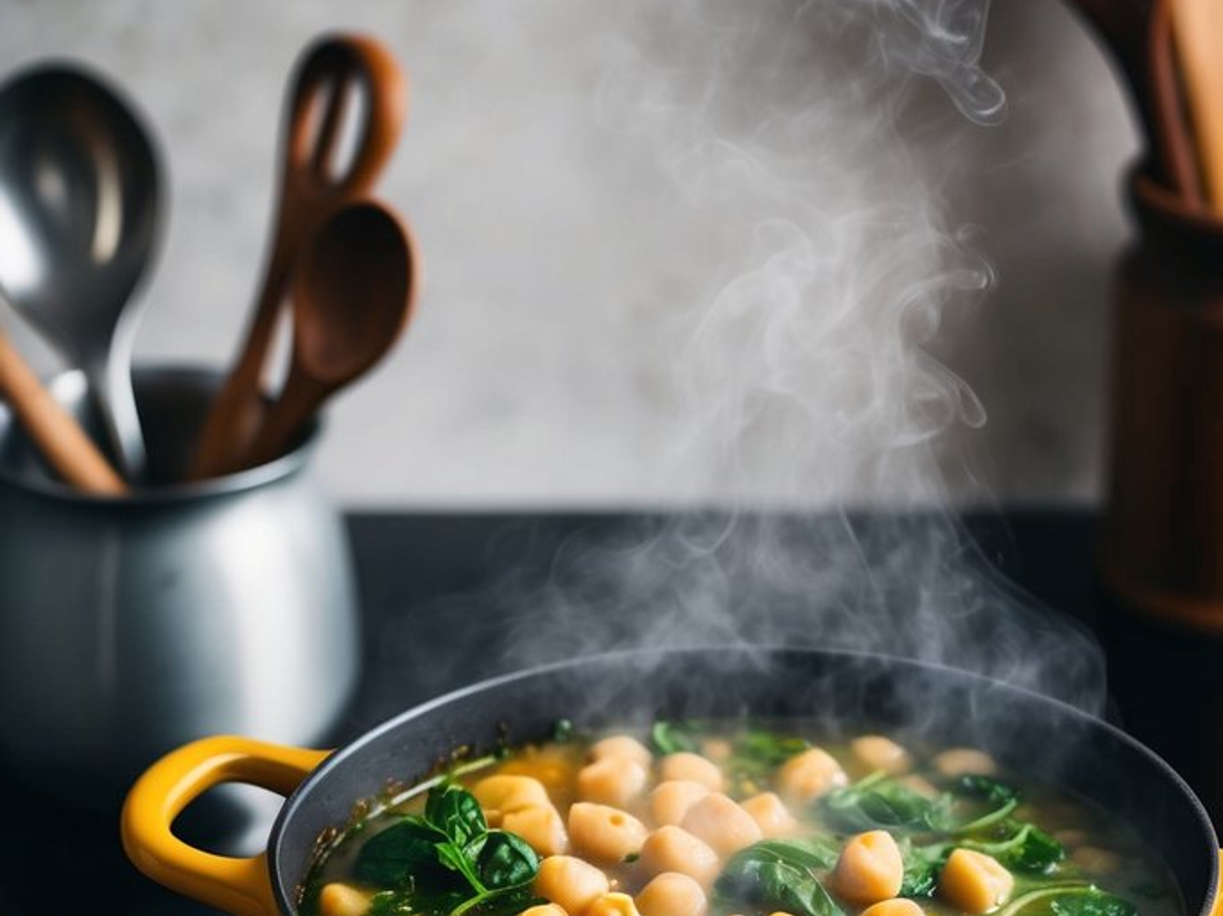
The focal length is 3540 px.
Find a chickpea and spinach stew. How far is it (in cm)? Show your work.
Location: (739, 898)
Endpoints: (302, 898), (1179, 906)
Size in pixels = √((1179 − 302)² + (906 − 898)²) = 877 px
True size ≈ 23.0 cm
Distance from the camera = focal length × true size / size in pixels = 3540 × 23.0 / 877 = 92.8 cm
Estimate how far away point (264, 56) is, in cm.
131.1
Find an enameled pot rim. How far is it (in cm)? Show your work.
Location: (764, 664)
Endpoints: (273, 834), (1214, 861)
Size in pixels = √((1214 − 273)² + (861 − 834)²) = 941 px
True size ≈ 24.8 cm
Distance from the camera = focal length × true size / size in pixels = 3540 × 24.8 / 941 = 93.3 cm
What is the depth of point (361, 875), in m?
0.943
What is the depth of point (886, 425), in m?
1.358
